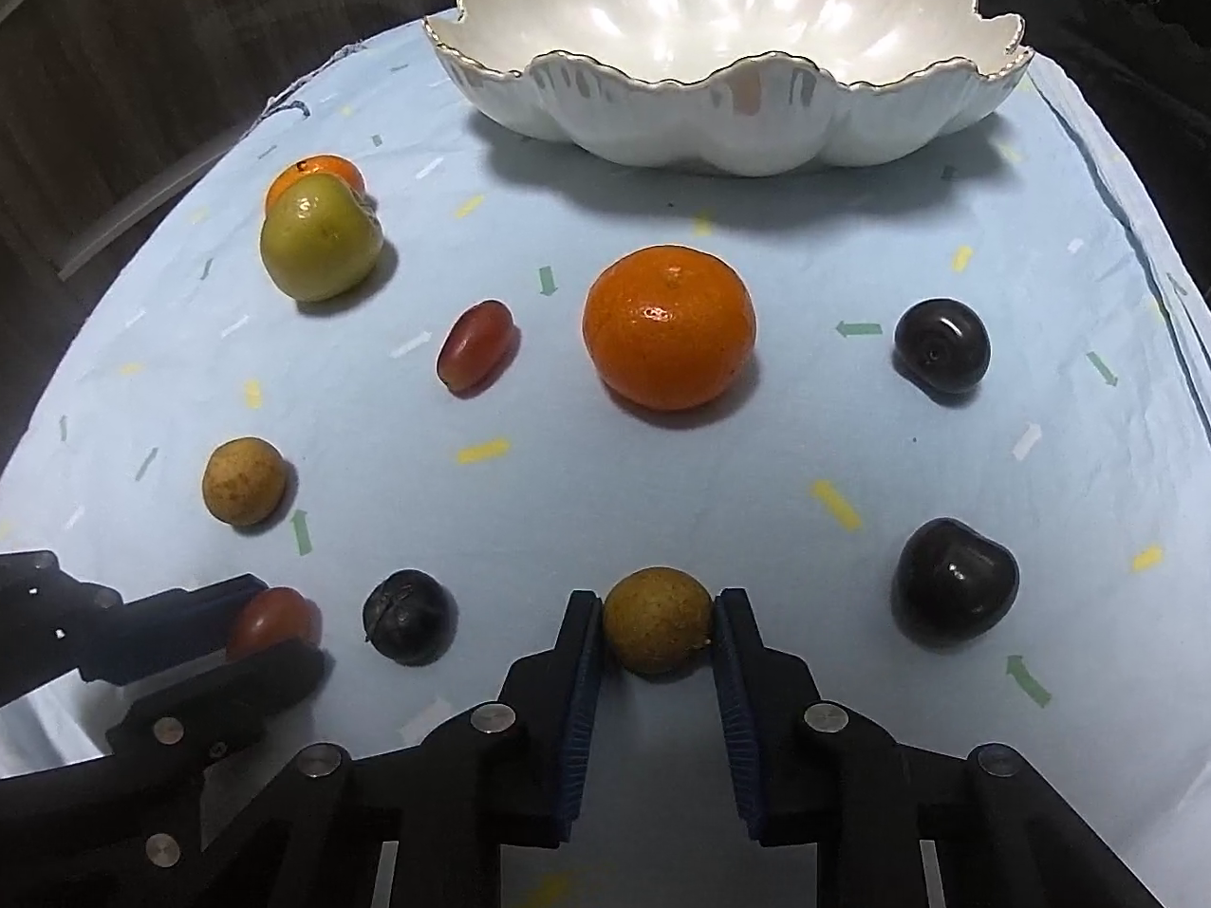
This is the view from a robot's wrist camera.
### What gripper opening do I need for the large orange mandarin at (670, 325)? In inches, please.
1.7

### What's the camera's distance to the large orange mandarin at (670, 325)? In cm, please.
13.6

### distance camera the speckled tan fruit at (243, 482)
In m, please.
0.135

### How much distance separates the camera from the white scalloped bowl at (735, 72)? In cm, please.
13.7

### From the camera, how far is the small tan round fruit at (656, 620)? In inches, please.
4.3

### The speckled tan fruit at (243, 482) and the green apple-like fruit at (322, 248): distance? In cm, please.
8.7

